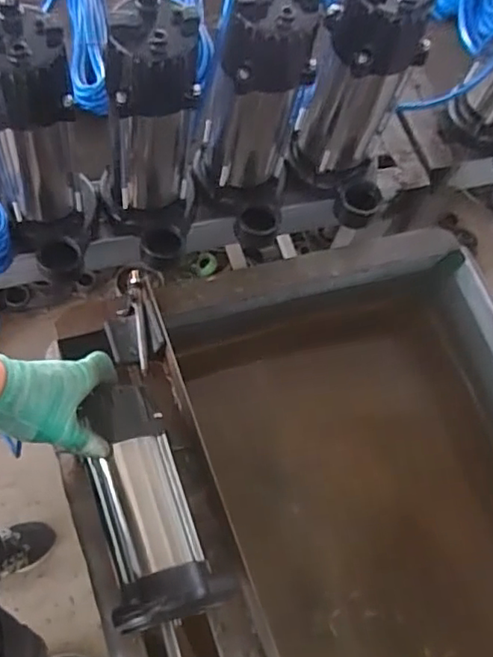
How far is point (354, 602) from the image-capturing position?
30.10 inches

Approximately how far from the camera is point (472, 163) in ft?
3.053

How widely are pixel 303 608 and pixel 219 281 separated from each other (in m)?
0.461

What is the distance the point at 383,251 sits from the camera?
81.7 centimetres

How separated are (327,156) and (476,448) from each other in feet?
1.408

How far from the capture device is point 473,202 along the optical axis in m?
1.942

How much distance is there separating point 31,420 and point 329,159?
52.0 centimetres

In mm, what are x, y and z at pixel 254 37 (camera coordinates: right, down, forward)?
(-4, -261, 638)

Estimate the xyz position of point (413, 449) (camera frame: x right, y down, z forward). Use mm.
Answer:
(228, 186, 838)

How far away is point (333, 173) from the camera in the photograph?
32.39 inches

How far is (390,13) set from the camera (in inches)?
26.63

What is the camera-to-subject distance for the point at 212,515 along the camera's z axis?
60.7cm

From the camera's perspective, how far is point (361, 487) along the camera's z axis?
2.738ft

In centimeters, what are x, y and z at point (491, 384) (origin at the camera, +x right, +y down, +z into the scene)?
(31.5, 9.3, 82.6)

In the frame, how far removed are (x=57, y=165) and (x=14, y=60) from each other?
0.709 ft

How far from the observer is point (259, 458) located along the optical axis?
84.9cm
